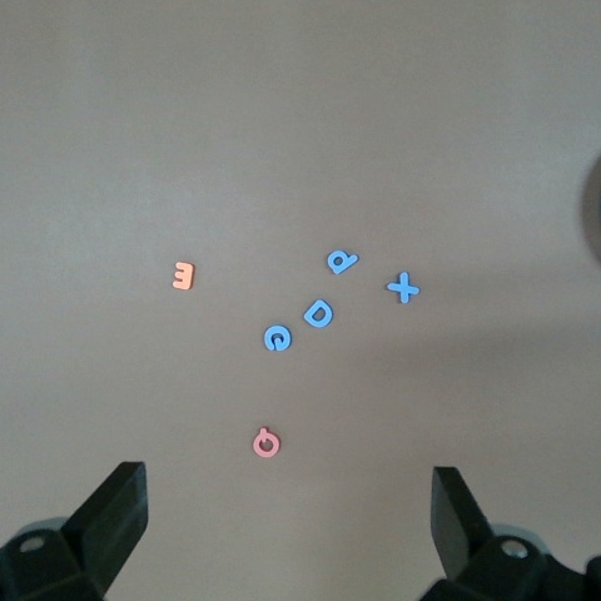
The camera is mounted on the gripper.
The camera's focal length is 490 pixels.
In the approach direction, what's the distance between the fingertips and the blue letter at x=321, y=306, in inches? 17.4
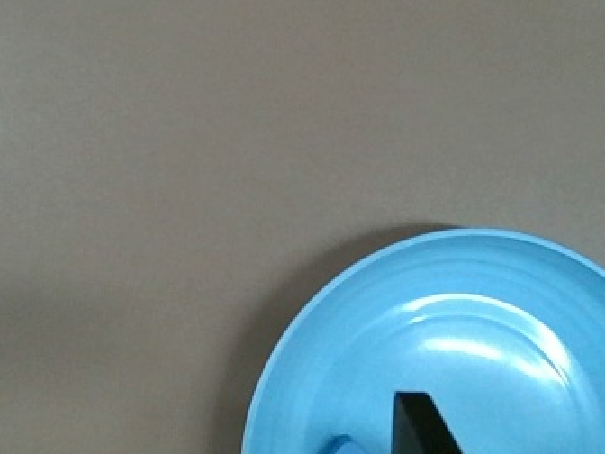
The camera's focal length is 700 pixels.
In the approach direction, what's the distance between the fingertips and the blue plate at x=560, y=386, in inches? 5.6
